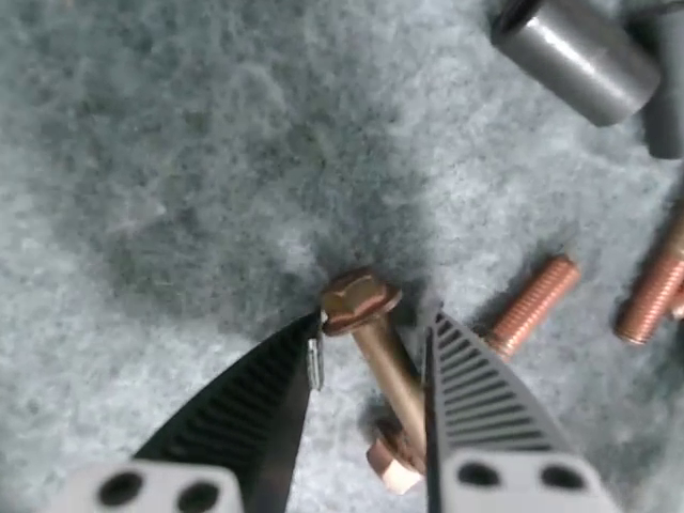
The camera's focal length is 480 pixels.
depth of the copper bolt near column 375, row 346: 117 mm
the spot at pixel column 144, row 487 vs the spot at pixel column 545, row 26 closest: The spot at pixel column 144, row 487
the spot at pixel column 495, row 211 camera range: 124 mm
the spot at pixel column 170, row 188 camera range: 104 mm
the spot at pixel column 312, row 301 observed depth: 119 mm
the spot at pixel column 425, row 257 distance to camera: 123 mm
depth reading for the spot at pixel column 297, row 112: 106 mm
